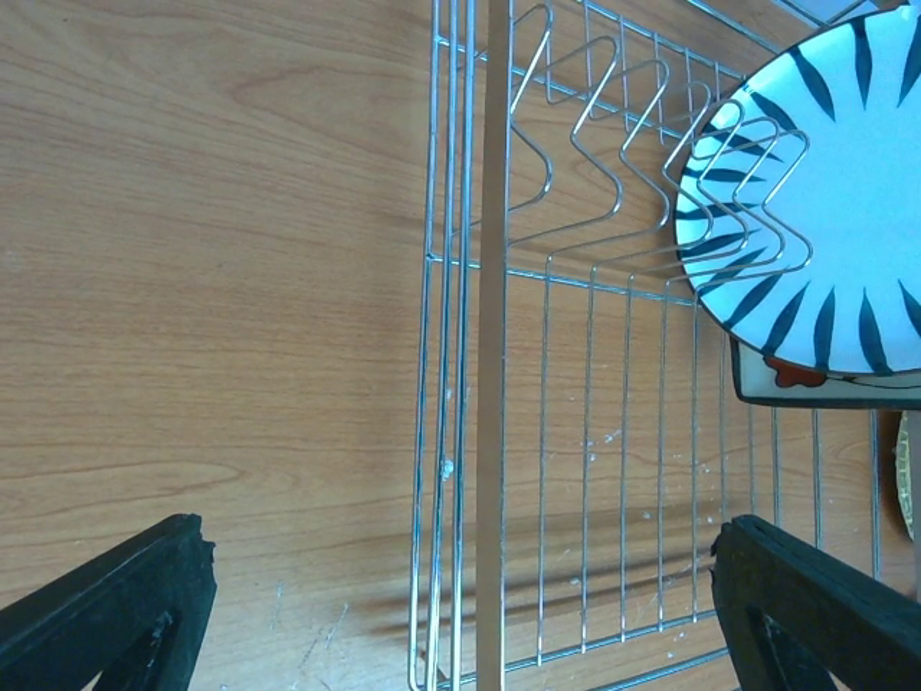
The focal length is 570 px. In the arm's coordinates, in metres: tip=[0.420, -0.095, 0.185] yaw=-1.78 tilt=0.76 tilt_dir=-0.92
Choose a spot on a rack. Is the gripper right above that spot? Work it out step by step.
Rack: at (576, 375)
Where the gripper would land: (254, 471)
Offset right in the image ≈ 0.182 m
Offset up in the image ≈ 0.047 m
Image right, in the arm's axes = (cos(yaw), sin(yaw)) = (cos(-1.78), sin(-1.78)) = (-0.208, -0.978)
Image up, in the arm's axes = (-sin(yaw), cos(yaw)) = (0.978, -0.208)
Move = offset right × image right + offset up × image up = 0.182 × (-0.208, -0.978) + 0.047 × (0.978, -0.208) = (0.008, -0.188) m
Goal = tip + move = (0.420, -0.095) + (0.008, -0.188) = (0.428, -0.283) m
Length of the move = √(0.008² + (-0.188)²) = 0.188 m
Lined up (within 0.02 m)? 0.188 ≥ 0.02, so no
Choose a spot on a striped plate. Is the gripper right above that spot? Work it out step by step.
Striped plate: at (828, 216)
Where the gripper would land: (254, 471)
Offset right in the image ≈ 0.295 m
Offset up in the image ≈ 0.136 m
Image right, in the arm's axes = (cos(yaw), sin(yaw)) = (cos(-1.78), sin(-1.78)) = (-0.208, -0.978)
Image up, in the arm's axes = (-sin(yaw), cos(yaw)) = (0.978, -0.208)
Move = offset right × image right + offset up × image up = 0.295 × (-0.208, -0.978) + 0.136 × (0.978, -0.208) = (0.072, -0.317) m
Goal = tip + move = (0.420, -0.095) + (0.072, -0.317) = (0.492, -0.412) m
Length of the move = √(0.072² + (-0.317)²) = 0.325 m
Lined up (within 0.02 m)? 0.325 ≥ 0.02, so no
